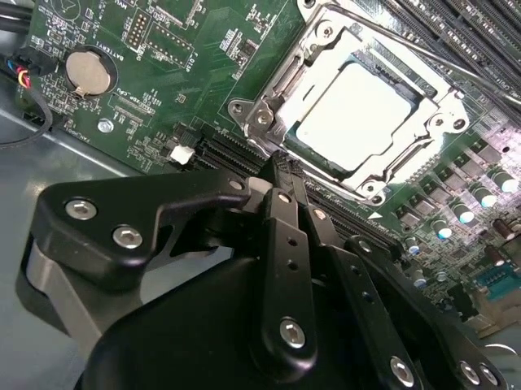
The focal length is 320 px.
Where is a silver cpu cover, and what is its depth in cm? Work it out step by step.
Pixel: (348, 115)
Opposite edges: (309, 172), (397, 43)
Apparent size = √((397 − 309)² + (172 − 43)²) = 156 px
Actual size ≈ 7.2 cm
Distance from the camera = focal length × actual size / apparent size = 320 × 7.2 / 156 = 14.8 cm
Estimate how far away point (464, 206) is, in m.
0.181
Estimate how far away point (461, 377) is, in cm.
7.4
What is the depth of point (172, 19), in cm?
13.7
